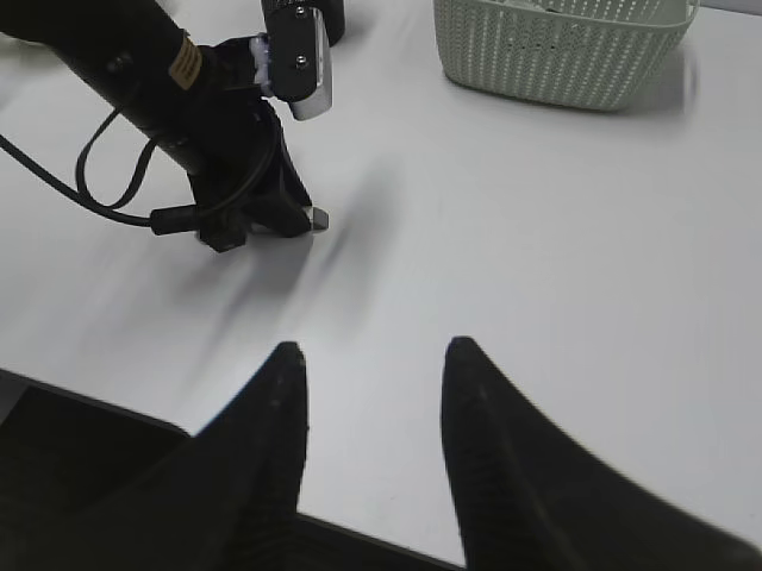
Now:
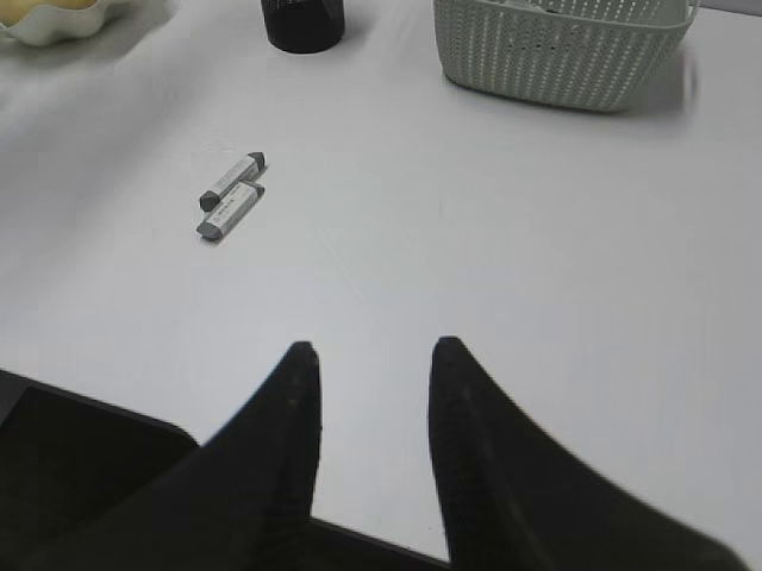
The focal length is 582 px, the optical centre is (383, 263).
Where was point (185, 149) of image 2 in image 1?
hidden
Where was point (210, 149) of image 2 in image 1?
hidden
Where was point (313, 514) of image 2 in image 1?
[308, 513]
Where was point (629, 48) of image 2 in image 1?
[629, 47]
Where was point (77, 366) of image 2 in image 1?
[78, 367]
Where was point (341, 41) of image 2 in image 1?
[341, 40]
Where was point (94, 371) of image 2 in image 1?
[94, 371]
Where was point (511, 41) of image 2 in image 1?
[511, 40]
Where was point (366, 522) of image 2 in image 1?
[366, 522]
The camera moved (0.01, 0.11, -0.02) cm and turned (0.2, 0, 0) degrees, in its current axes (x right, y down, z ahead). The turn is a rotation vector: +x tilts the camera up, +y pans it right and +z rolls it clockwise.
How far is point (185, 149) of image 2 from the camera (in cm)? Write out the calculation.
Same point in image 1: hidden, so can't triangulate
Depth by eye ~ 45.3 cm
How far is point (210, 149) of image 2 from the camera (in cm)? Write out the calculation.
Same point in image 1: hidden, so can't triangulate
Depth by eye ~ 45.4 cm
